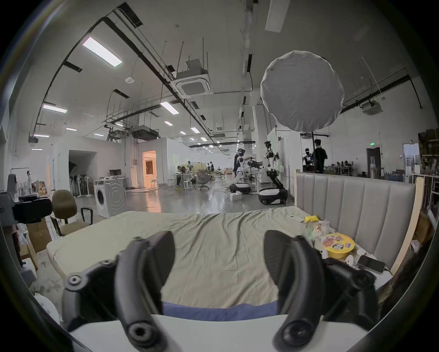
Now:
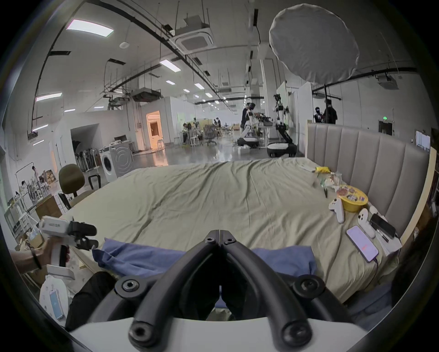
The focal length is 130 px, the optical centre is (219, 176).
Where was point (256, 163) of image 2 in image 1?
[247, 216]
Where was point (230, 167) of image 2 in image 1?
[221, 221]
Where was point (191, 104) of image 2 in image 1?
[186, 146]
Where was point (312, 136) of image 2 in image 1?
[301, 186]
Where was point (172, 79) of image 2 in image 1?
[170, 120]
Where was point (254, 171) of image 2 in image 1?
[244, 225]
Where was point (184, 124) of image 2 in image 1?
[179, 167]
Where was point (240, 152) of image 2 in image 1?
[232, 198]
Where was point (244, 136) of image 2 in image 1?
[236, 182]
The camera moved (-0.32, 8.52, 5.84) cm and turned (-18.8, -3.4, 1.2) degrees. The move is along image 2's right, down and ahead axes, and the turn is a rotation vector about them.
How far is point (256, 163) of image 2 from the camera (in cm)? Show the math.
In image 1: (247, 216)
Lens distortion: small
Corrected for the turn = (247, 216) rotated by (18.8, 3.4, -1.2) degrees = (254, 172)
Shift in y = 172 - 163 = 9 px, too small to triangulate
Depth ~ 107.7 cm
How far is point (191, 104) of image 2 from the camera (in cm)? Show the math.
In image 1: (186, 146)
Lens distortion: too large to triangulate
Depth ~ 727.7 cm
